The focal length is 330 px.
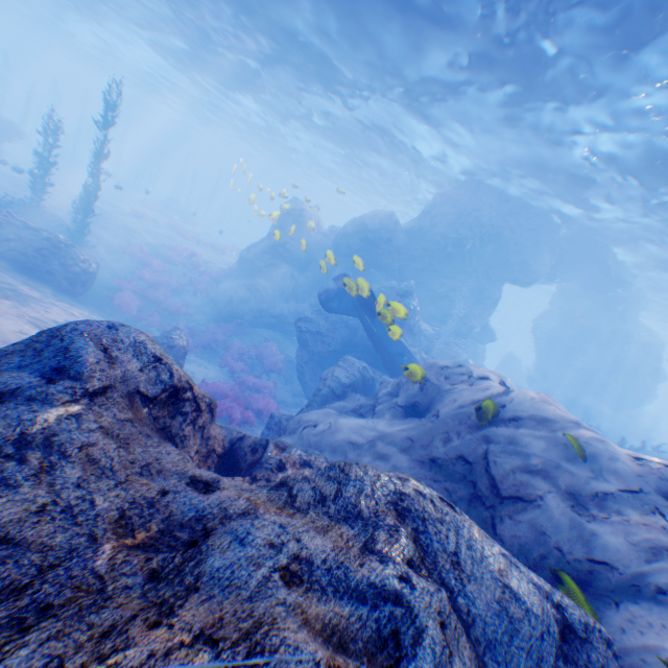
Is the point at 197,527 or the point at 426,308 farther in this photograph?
the point at 426,308

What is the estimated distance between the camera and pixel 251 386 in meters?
14.8

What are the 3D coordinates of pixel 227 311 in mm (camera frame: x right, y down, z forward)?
(-6171, -1294, 19266)

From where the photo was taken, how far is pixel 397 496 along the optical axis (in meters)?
2.72

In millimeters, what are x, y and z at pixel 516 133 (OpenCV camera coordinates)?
(7860, -8671, 14414)

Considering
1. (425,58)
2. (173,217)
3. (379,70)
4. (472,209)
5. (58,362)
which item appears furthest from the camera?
(173,217)

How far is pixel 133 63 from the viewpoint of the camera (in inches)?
1366

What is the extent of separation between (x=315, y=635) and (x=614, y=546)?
3997mm

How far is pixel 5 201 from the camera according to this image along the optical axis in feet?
54.6

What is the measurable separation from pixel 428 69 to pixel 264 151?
4219 centimetres

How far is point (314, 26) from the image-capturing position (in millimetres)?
13844

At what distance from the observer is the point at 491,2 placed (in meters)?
9.05

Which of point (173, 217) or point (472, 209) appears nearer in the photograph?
point (472, 209)

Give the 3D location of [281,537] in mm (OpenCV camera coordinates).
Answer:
(-321, 1237, 2035)

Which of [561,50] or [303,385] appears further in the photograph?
[303,385]

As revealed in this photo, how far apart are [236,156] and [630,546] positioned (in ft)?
269

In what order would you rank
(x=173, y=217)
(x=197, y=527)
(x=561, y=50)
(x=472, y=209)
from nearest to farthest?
(x=197, y=527) < (x=561, y=50) < (x=472, y=209) < (x=173, y=217)

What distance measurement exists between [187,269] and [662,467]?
2468cm

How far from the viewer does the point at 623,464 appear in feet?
15.4

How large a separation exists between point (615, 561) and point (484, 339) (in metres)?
24.9

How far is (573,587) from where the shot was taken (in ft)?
11.3

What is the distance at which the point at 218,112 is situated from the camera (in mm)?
38031

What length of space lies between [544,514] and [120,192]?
4660 cm
